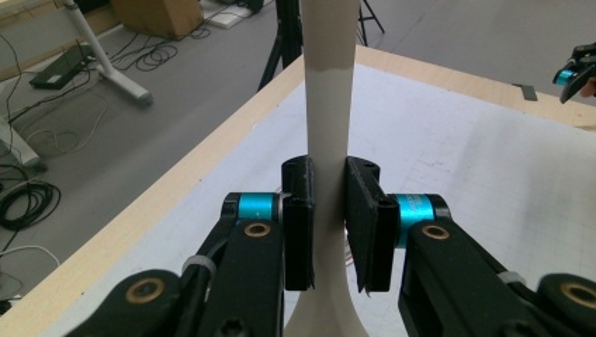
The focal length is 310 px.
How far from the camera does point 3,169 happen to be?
4.552 ft

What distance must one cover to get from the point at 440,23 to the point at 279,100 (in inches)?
75.58

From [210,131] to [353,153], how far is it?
112.0 cm

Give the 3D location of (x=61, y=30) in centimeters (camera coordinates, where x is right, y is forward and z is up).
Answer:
(-116.8, 149.1, 68.2)

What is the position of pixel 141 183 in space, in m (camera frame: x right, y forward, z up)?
(-0.667, 1.292, -0.063)

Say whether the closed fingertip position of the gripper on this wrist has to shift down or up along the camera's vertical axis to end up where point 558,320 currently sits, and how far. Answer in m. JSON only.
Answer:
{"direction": "down", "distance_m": 0.019}

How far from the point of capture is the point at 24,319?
348mm

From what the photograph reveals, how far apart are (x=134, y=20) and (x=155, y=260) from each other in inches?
89.57

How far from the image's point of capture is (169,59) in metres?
1.904

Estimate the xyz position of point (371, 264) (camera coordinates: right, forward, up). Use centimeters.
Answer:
(1.9, 7.8, -2.5)

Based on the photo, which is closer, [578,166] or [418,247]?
[418,247]

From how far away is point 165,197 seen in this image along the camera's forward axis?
1.481 ft

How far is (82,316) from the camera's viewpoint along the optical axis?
344mm

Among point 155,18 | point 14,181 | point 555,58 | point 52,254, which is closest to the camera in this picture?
point 52,254

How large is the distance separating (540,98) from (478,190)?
0.938 ft

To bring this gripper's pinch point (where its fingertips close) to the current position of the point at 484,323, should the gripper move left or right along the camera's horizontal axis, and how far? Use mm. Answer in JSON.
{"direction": "right", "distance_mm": 19}

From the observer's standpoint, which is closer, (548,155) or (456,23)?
(548,155)

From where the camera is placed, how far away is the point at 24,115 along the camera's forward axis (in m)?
1.629

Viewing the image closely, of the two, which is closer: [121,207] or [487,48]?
[121,207]

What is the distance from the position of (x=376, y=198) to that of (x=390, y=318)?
30.1 cm

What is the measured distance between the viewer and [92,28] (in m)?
2.117

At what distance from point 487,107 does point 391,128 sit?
18.1cm

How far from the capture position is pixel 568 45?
1.752 metres

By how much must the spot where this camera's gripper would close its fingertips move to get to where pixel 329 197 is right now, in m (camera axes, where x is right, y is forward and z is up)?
(0.001, -0.008, -0.002)

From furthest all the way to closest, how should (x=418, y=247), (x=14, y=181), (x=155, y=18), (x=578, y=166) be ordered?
1. (x=155, y=18)
2. (x=14, y=181)
3. (x=578, y=166)
4. (x=418, y=247)

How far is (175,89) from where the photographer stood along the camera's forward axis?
66.93 inches

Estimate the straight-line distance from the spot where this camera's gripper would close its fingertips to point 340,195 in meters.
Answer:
0.009
